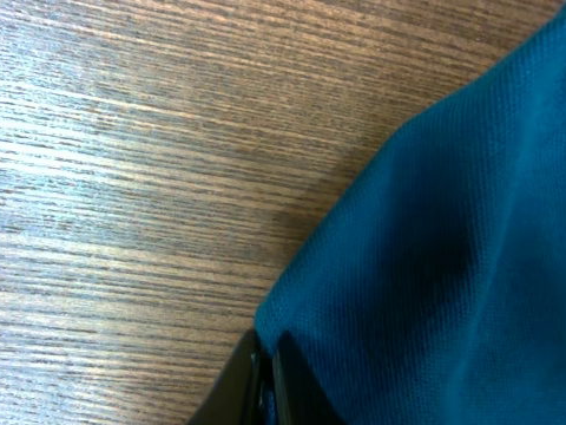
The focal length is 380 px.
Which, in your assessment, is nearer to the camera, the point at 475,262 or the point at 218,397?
the point at 218,397

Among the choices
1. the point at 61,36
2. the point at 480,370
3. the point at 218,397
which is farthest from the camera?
the point at 480,370

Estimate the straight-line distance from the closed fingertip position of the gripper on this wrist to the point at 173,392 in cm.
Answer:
2.7

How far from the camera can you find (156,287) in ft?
0.31

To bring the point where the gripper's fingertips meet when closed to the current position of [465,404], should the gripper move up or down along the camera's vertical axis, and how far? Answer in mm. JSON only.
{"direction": "down", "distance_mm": 21}

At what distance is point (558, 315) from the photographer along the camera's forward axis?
111 millimetres

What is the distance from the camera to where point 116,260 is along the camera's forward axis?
3.66 inches

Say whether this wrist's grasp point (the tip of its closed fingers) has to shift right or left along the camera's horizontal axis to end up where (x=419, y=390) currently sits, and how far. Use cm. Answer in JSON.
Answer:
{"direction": "right", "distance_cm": 3.9}

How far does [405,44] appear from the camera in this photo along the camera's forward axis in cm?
10.2

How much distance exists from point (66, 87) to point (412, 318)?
0.334 ft

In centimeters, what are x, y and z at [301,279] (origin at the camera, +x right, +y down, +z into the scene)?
(0.4, 1.6, 9.5)

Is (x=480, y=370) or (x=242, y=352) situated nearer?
(x=242, y=352)

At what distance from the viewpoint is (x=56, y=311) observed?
3.59 inches

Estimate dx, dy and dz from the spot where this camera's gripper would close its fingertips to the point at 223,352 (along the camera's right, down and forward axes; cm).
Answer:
(-1.2, 0.2, 0.4)

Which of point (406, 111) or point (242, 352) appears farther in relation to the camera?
point (406, 111)

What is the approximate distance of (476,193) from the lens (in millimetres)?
93

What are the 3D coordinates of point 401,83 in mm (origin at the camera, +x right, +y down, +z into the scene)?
(32, -34, 103)

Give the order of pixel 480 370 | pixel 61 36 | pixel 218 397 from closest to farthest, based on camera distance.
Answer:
1. pixel 218 397
2. pixel 61 36
3. pixel 480 370

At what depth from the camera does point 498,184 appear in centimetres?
9.2

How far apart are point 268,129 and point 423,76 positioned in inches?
1.77

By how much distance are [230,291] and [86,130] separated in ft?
0.17

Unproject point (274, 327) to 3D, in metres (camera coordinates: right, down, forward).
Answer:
(-0.002, 0.027, 0.090)

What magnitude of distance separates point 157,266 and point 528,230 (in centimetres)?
10.0

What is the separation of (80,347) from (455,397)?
3.98 inches

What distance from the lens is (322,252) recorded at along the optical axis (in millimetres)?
96

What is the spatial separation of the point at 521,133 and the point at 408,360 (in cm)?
6.2

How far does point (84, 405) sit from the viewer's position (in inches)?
3.69
